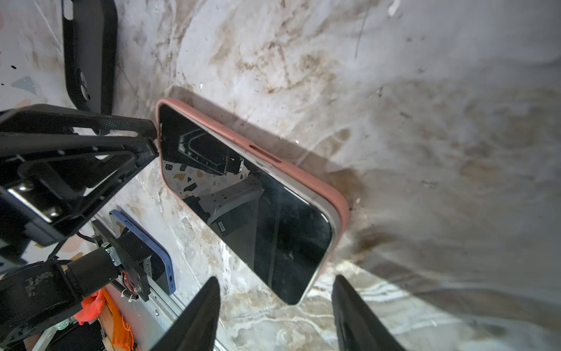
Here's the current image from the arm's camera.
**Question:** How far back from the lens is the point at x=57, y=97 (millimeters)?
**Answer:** Around 321 millimeters.

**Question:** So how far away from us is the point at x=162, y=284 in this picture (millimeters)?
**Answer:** Around 270 millimeters.

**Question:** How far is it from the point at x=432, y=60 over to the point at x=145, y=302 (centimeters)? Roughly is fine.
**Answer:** Around 50 centimeters.

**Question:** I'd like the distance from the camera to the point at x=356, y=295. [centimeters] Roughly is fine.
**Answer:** Around 8 centimeters.

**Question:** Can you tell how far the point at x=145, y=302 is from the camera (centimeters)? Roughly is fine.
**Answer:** Around 37 centimeters.

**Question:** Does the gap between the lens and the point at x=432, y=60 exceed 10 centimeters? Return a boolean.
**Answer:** False

